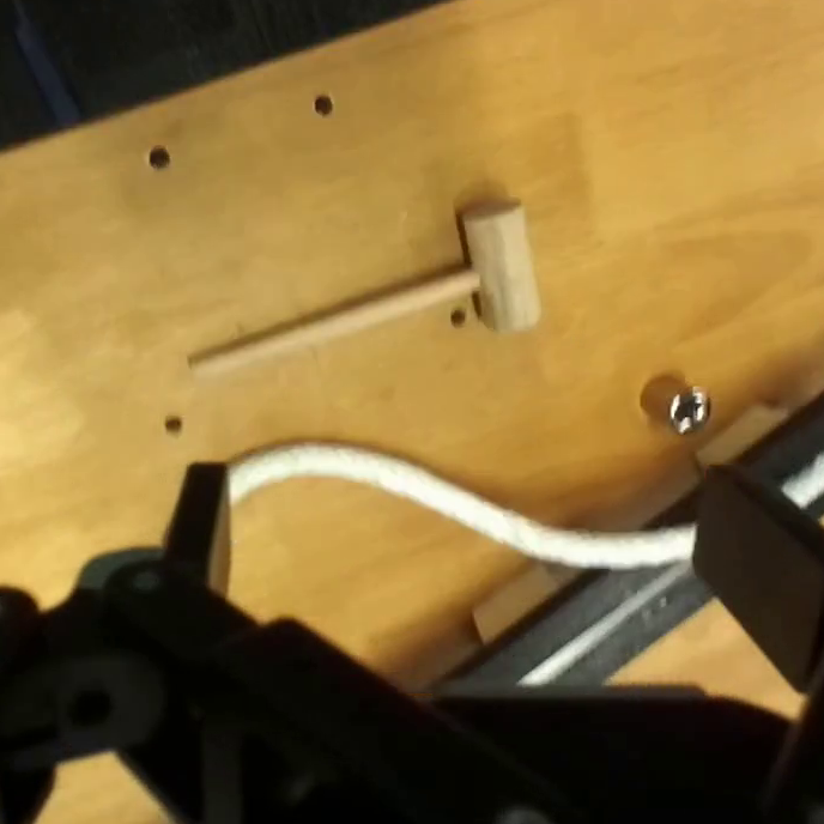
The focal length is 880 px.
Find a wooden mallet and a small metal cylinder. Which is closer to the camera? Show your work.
Wooden mallet: pixel (501, 274), depth ≈ 43.3 cm
Small metal cylinder: pixel (677, 404), depth ≈ 48.7 cm
Depths: 43.3 < 48.7
Closer to the camera: wooden mallet
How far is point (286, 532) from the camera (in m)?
0.480
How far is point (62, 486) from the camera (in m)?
0.440
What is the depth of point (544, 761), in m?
0.085
